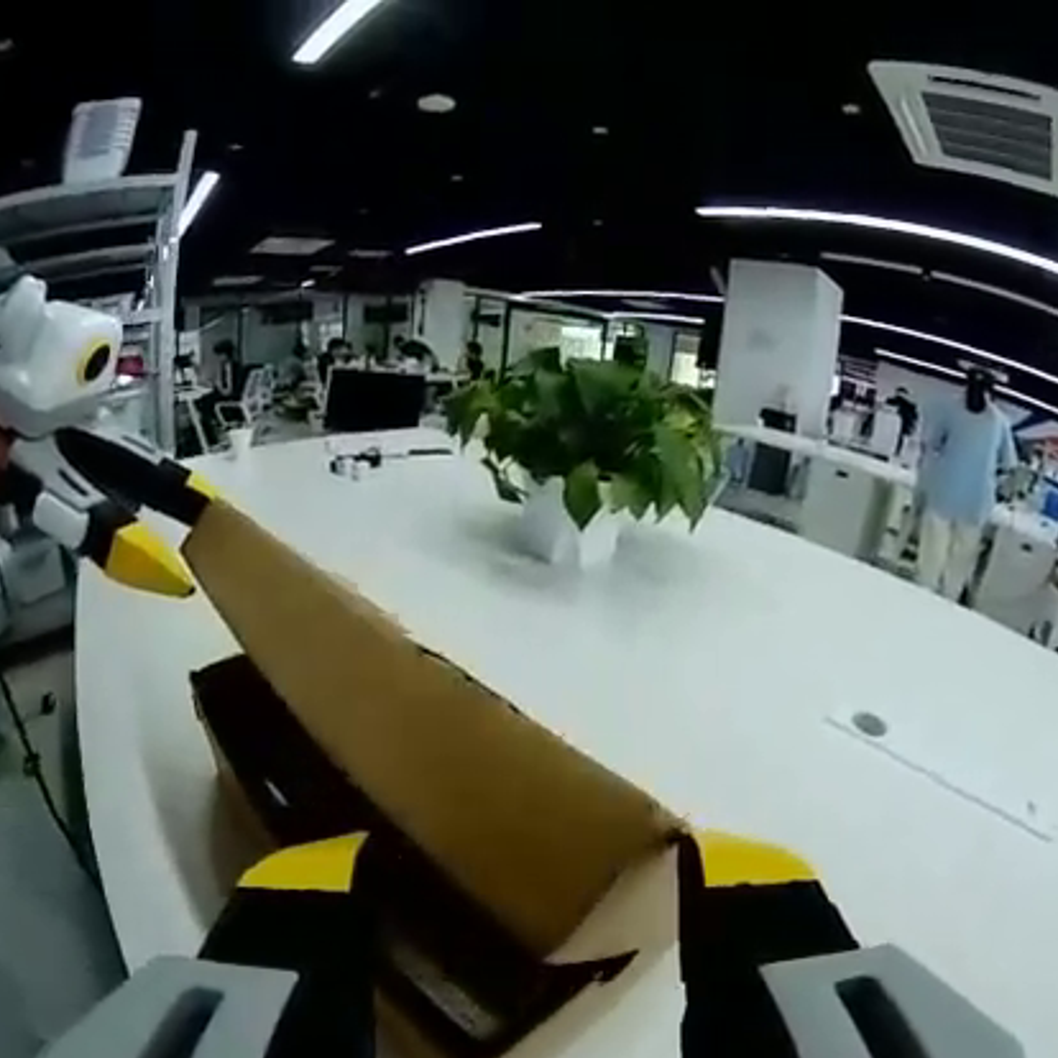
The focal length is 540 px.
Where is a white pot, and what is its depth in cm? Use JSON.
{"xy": [553, 537], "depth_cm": 73.2}
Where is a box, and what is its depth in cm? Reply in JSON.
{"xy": [525, 875], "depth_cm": 9.6}
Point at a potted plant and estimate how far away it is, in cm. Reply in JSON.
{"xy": [599, 445], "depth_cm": 62.8}
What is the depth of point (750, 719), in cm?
45.3
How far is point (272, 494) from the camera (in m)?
0.983
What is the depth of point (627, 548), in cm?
83.2
